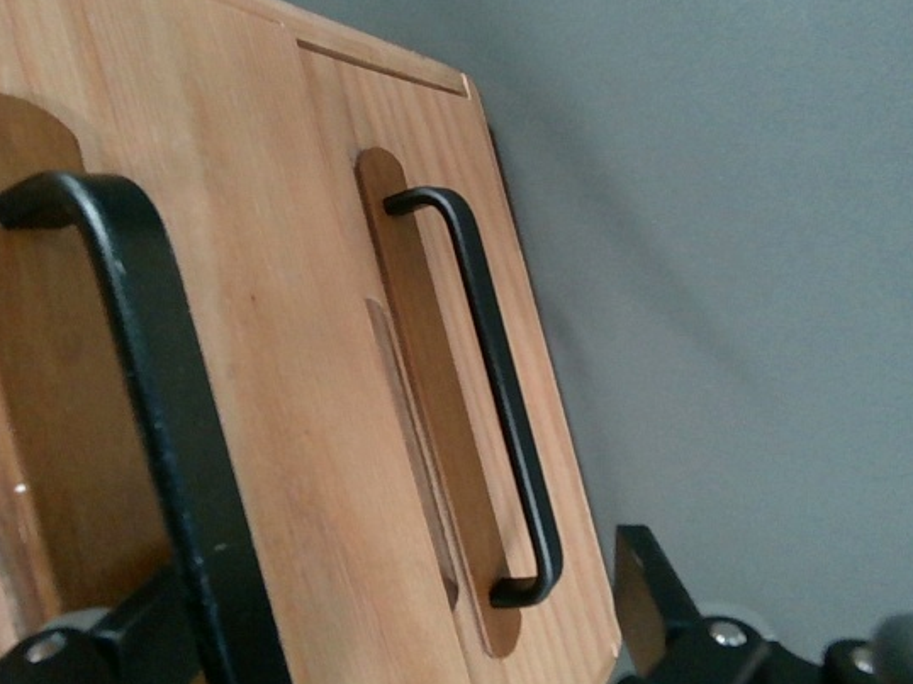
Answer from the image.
Should the end effector go left or right so it's aligned with the handle at column 513, row 593?
Options: right | left
=> right
How far is the handle at column 513, row 593 in front of your fingers, counting only the gripper's forward direction?
Options: 1.8 in | 3.1 in
=> 3.1 in
To aim the TCP right at the handle at column 513, row 593, is that up or down in the image?
Options: down | up
=> down
